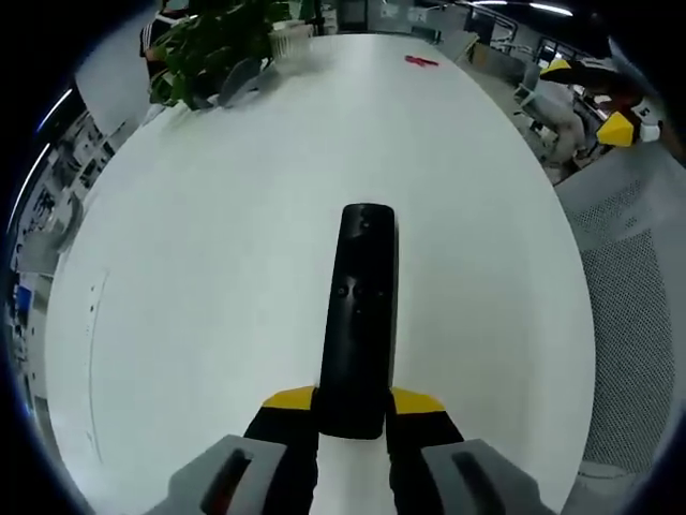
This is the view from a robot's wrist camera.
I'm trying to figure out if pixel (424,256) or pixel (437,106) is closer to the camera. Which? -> pixel (424,256)
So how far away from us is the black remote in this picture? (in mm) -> 123
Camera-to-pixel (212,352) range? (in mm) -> 136
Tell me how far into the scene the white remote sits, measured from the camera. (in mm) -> Not found.
